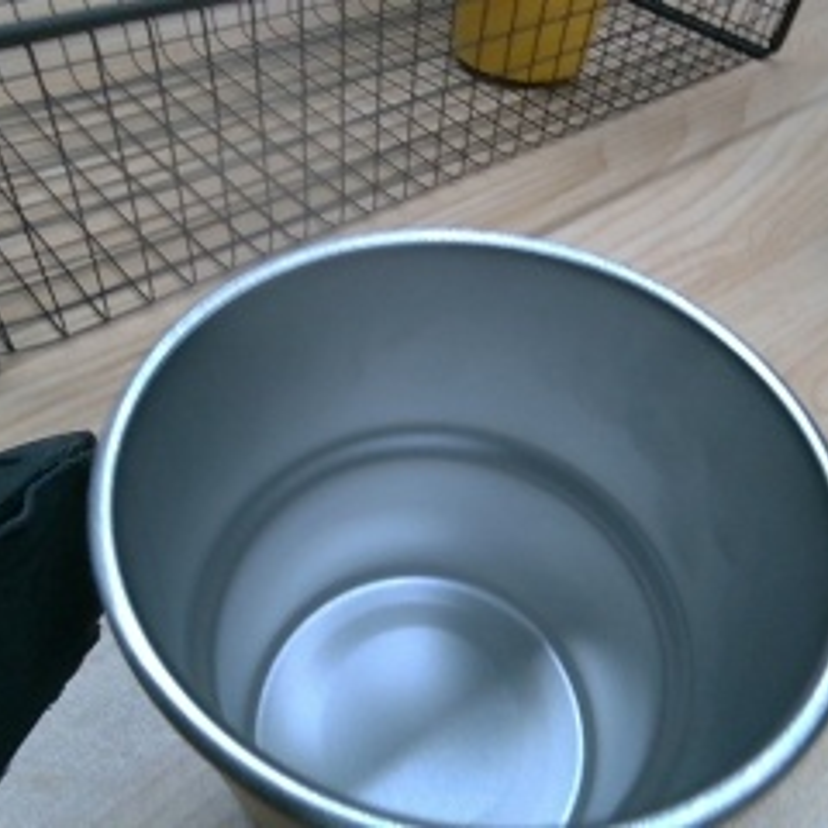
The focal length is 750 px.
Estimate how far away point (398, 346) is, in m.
0.115
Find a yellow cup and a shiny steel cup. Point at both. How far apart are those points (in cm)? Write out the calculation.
Yellow cup: pixel (550, 32), depth ≈ 29.6 cm
Shiny steel cup: pixel (474, 526), depth ≈ 13.8 cm
Offset in the image plane ≈ 17.8 cm
Depth offset = 29.6 - 13.8 = 15.8 cm
Total distance = sqrt(offset in the image plane^2 + depth offset^2) = sqrt(17.8^2 + 15.8^2) = 23.8 cm
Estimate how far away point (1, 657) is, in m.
0.066
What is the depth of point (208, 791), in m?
0.134
